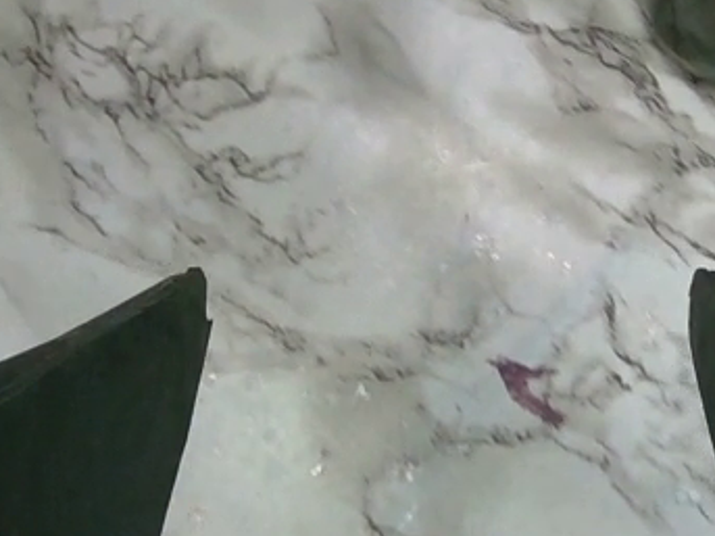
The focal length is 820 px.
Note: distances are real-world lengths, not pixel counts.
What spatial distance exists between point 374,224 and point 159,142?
0.078 meters

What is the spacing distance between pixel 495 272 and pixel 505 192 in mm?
25

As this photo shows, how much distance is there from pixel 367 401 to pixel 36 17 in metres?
0.175

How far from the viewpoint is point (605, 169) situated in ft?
0.809

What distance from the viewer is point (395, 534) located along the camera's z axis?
0.254 m

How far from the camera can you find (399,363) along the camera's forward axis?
257 mm

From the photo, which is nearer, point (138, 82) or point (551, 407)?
point (551, 407)

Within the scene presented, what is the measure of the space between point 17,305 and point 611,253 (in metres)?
0.193

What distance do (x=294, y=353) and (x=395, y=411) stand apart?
0.036 metres

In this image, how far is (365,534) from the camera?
0.839 feet

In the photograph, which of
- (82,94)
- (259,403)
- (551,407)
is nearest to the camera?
(551,407)

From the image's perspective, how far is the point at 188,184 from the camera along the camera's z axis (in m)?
0.276

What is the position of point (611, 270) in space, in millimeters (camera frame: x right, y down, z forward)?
(78, 1, 244)

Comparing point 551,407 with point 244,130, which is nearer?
point 551,407

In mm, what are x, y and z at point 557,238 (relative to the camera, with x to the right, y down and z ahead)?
(62, -9, 249)

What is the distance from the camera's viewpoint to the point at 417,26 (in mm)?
263

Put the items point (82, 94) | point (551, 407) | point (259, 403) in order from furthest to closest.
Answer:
point (82, 94), point (259, 403), point (551, 407)

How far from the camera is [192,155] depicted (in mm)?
277

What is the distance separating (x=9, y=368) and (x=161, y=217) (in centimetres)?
17.0

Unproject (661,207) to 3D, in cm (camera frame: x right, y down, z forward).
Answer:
(9.4, -1.8, 24.2)

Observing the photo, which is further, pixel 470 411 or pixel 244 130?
pixel 244 130

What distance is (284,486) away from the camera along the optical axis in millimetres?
262

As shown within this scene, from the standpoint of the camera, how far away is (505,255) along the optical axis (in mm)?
252
